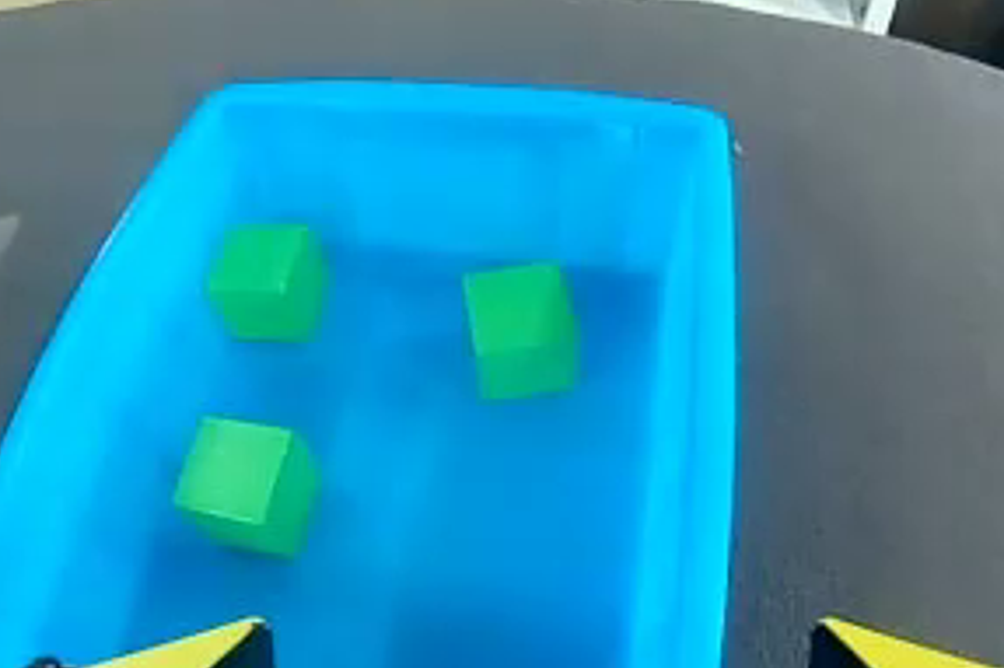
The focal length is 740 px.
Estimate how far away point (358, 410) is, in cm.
22.9
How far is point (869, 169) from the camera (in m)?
0.301
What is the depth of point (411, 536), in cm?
20.8
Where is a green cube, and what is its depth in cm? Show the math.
Position in the image: (519, 309)
Edges: (515, 266), (533, 394)
Apparent span = sqrt((533 - 515)^2 + (394 - 266)^2) = 129 px
Real span: about 3.9 cm
Distance = focal length * real span / apparent span = 740 * 3.9 / 129 = 22.4 cm
